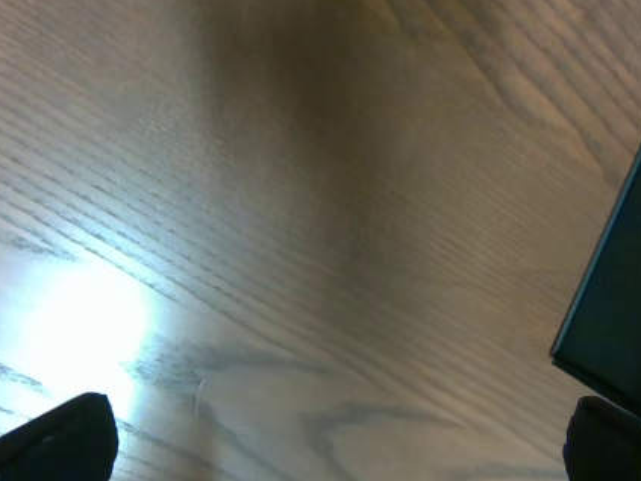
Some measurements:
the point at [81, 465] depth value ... 3.3in.
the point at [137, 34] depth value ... 9.0in.
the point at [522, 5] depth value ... 10.5in.
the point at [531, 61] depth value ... 10.8in.
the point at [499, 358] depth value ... 12.2in.
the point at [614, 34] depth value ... 11.1in.
